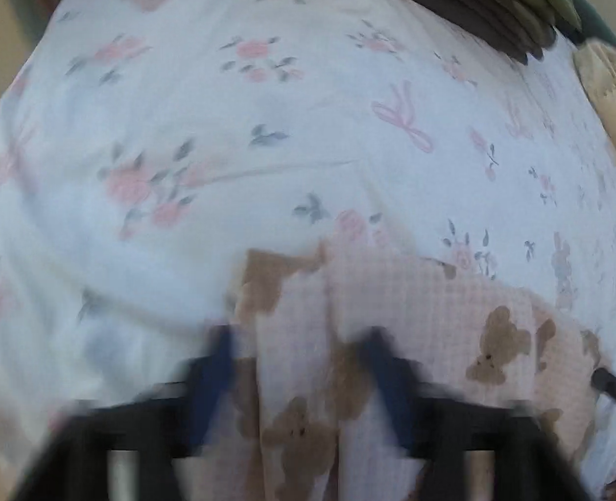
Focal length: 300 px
Q1. Tell me how far into the scene the white floral sheet at <248, 128> sits, measured from the camera.
(A) 146 mm
(B) 290 mm
(C) 1154 mm
(D) 579 mm
A1. A

Q2. how far the spot at pixel <390, 136> from the white floral sheet at <248, 128>
(A) 88 mm
(B) 40 mm
A2. A

Q3. Find the distance between the spot at pixel <306, 102> and the camera.
(A) 161 mm
(B) 98 mm
A3. A

Q4. Report the depth value at the spot at pixel <104, 329>.
(A) 46 mm
(B) 208 mm
(C) 22 mm
(D) 98 mm
A4. D

